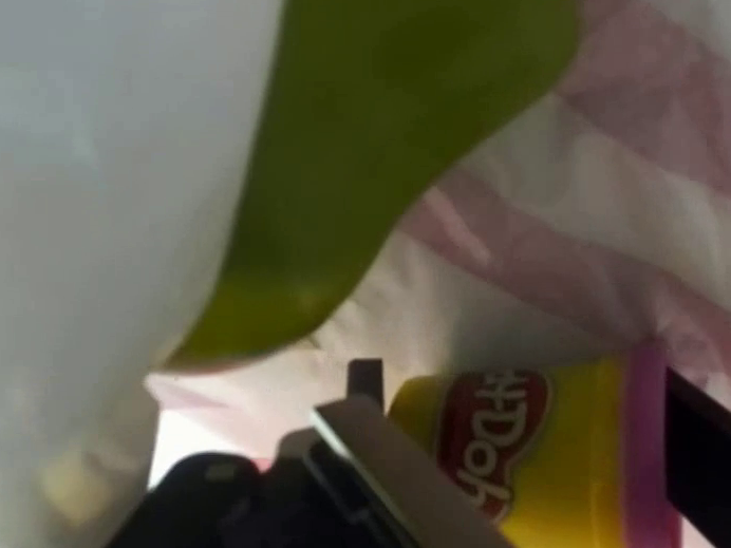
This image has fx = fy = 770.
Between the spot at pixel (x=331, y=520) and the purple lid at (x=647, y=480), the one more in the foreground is the spot at pixel (x=331, y=520).
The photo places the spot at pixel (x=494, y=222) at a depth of 0.153 metres.
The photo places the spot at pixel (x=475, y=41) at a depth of 0.110 metres.
